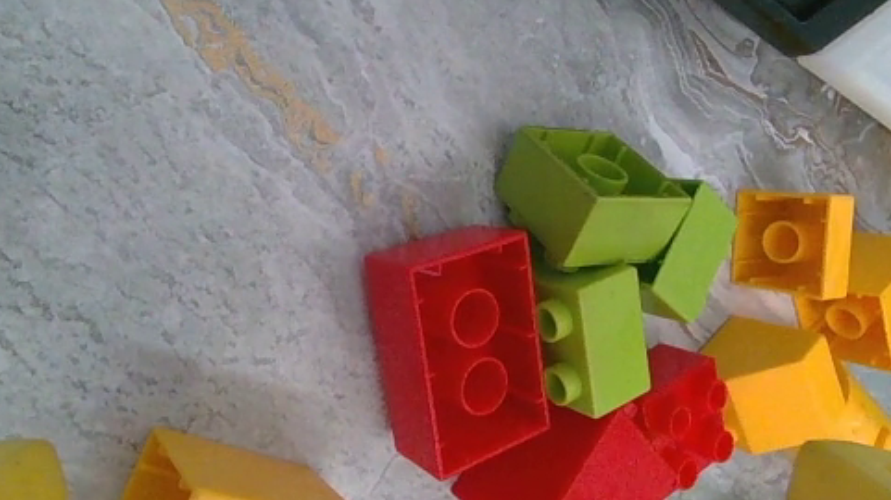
If they were matching objects, which would take up fewer pixels in this wrist-camera shot, the orange-yellow brick located at [890, 310] or the red lego located at [452, 310]?
The orange-yellow brick.
Measuring each object's horizontal distance from the right edge of the image, which is farther, the lime green lego located at [597, 206] or the orange-yellow brick located at [890, 310]?
The lime green lego.
Cropping in from just one edge, from which edge, top or bottom, would the red lego located at [452, 310] survive longer than the lime green lego located at [597, 206]?
Top.
If the orange-yellow brick located at [890, 310] were nudged slightly to the right in the image, would the gap between it and the lime green lego located at [597, 206] in the photo shrink?
No.
Scanning upward from the bottom edge of the image, which of the orange-yellow brick located at [890, 310] or the lime green lego located at [597, 206] do you hit first?
The orange-yellow brick.
At a constant speed, which of the orange-yellow brick located at [890, 310] or the red lego located at [452, 310] would the camera reach later if heading straight for it?
The orange-yellow brick.
